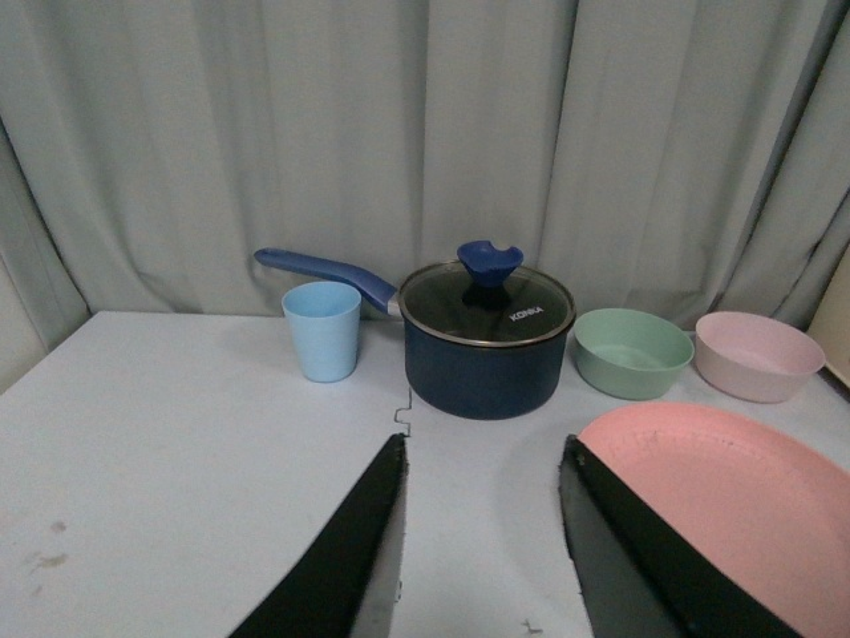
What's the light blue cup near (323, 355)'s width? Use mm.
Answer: 64 mm.
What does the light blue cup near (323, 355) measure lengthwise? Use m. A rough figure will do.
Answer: 0.10 m.
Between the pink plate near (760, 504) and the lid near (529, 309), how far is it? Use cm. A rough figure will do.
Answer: 24 cm.
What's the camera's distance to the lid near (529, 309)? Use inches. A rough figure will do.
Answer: 19 in.
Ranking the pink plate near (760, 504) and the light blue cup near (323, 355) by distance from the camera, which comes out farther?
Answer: The light blue cup.
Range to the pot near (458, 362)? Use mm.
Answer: 464 mm.
